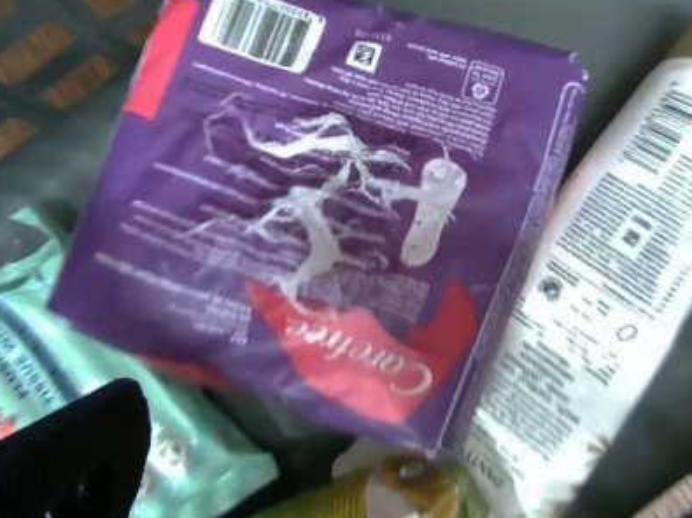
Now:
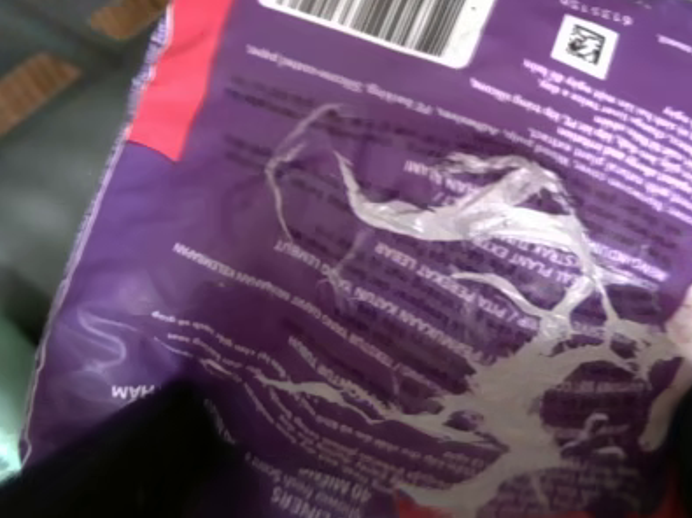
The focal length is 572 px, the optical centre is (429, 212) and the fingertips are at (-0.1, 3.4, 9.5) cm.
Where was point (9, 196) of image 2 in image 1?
[67, 149]
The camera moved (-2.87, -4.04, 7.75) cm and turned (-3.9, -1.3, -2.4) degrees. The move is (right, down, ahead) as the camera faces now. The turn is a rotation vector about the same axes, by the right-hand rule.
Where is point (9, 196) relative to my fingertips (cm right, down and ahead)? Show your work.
In image 1: (67, 149)
Lens distortion: small
Corrected for the turn = (67, 149) rotated by (3.9, 1.3, 2.4) degrees = (85, 96)
Parallax in y = 96 − 196 = -100 px
Pixels from centre = 96 − 212 = -116 px
Depth = (focal length × move down − pixels from centre × move ahead) / parallax = (572 × (-4.04) − (-116) × 7.75) / (-100) = (-2310.88 − (-899)) / (-100) = -1411.88 / (-100) = 14.1 cm
Right of the camera = (x − centre x) × depth / focal length = (9 − 429) × 14.1 / 572 = -10.4 cm
Down from the camera = (y − centre y) × depth / focal length = (196 − 212) × 14.1 / 572 = -0.4 cm
From the fingertips = (right, down, depth) − fingertips = (-10.4, -0.4, 14.1) − (-0.1, 3.4, 9.5) = (-10.3, -3.8, 4.6) cm
Would closing now pinch that exact spot? no
